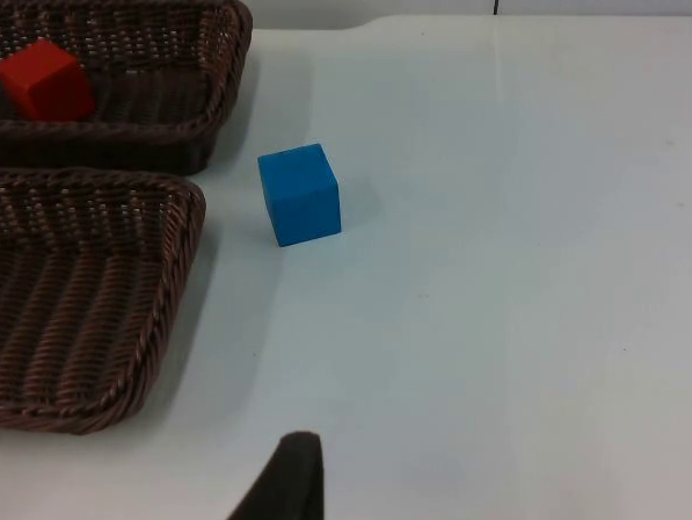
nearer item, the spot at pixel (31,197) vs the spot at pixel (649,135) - the spot at pixel (31,197)
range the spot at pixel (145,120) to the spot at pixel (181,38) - 91mm
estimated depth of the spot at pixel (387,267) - 508mm
